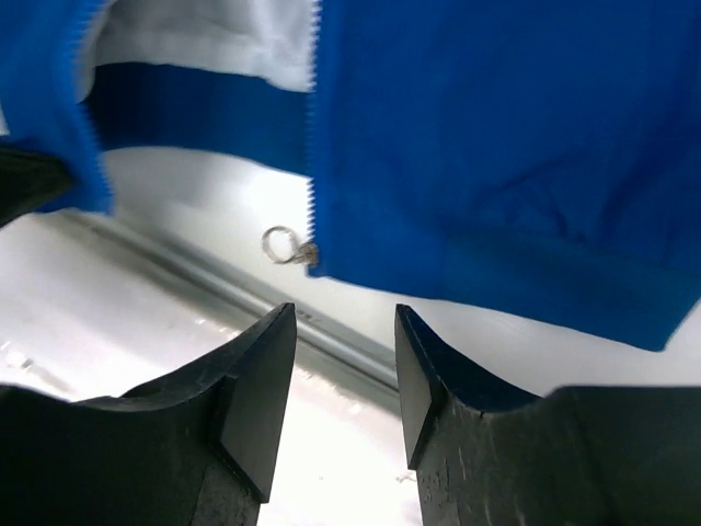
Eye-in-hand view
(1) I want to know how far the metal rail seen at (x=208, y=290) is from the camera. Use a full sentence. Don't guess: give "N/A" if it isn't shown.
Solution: In camera coordinates, the metal rail seen at (x=208, y=290) has a depth of 265 mm.
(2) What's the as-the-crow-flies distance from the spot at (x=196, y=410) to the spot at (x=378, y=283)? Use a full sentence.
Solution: Measured point to point, the spot at (x=196, y=410) and the spot at (x=378, y=283) are 161 mm apart.
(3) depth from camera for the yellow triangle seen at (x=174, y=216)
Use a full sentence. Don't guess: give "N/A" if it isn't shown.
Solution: N/A
